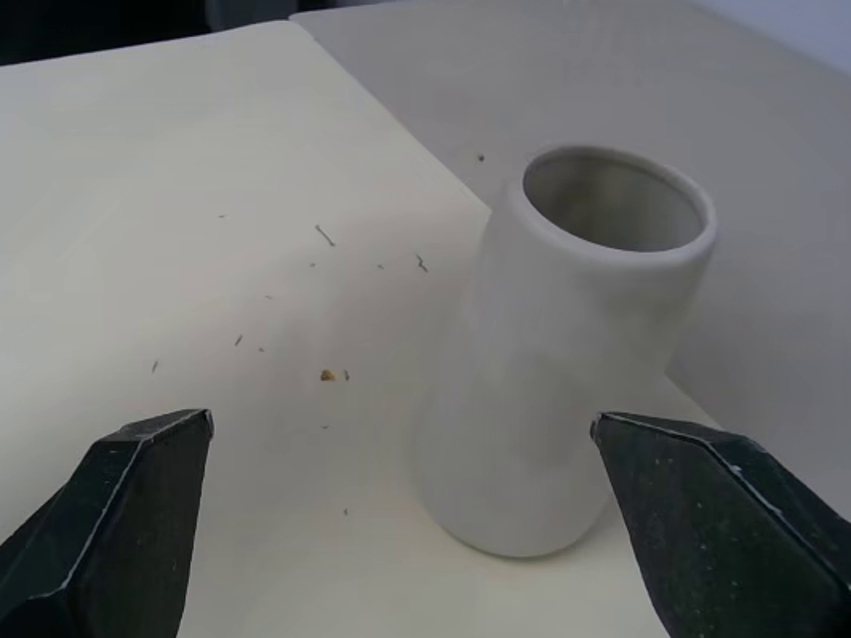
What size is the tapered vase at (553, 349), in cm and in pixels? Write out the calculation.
Physical span ≈ 15.1 cm
Edge pixels: (474, 545), (633, 156)
Apparent span = √((633 − 474)² + (545 − 156)²) = 420 px
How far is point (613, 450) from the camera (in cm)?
10.1
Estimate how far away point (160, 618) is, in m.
0.078
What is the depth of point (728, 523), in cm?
7.2
